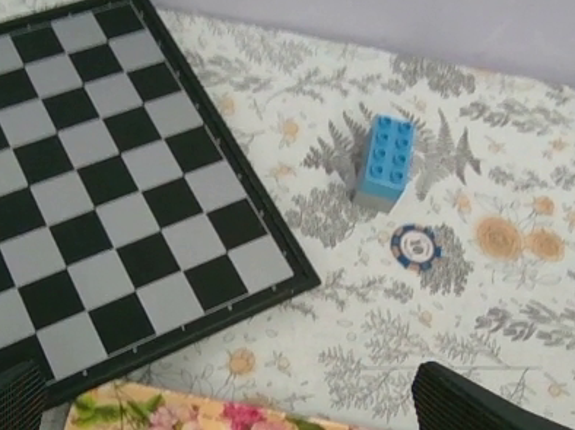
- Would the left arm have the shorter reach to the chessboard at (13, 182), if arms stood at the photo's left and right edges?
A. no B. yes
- B. yes
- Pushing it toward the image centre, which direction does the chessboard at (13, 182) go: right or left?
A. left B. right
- B. right
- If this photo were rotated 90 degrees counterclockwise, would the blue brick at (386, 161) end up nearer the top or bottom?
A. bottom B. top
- B. top
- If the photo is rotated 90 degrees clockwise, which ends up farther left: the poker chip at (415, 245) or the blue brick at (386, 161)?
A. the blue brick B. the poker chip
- B. the poker chip
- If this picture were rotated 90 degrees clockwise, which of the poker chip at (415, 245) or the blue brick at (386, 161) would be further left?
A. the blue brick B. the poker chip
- B. the poker chip
